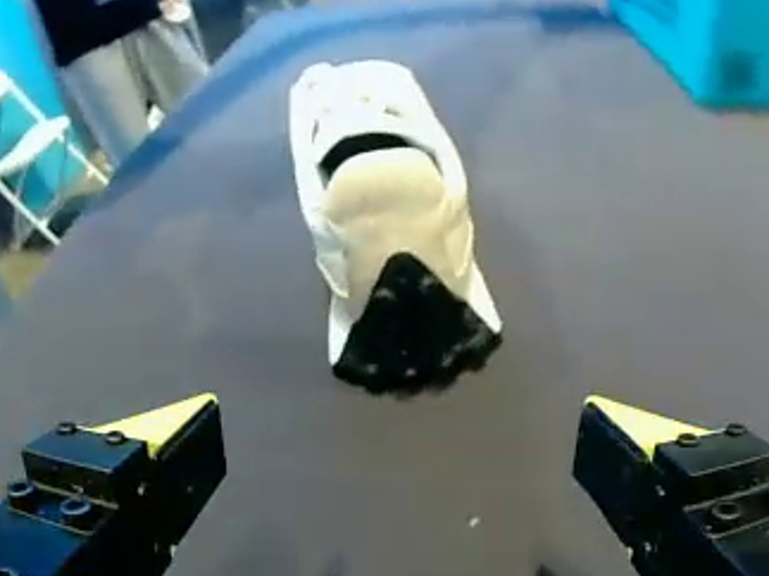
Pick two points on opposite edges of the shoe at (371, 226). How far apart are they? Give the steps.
True size ≈ 7.1 cm
Edge pixels: (313, 237), (467, 208)
Size in the image = √((467 - 313)² + (237 - 208)²) = 157 px
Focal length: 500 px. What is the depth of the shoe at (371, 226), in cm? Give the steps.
Depth = focal length × true size / size in the image = 500 × 7.1 / 157 = 22.6 cm
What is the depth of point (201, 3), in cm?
188.5
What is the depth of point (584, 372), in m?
0.243
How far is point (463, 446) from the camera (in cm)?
22.2
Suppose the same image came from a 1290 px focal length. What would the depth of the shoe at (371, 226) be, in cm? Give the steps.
Depth = focal length × true size / size in the image = 1290 × 7.1 / 157 = 58.3 cm
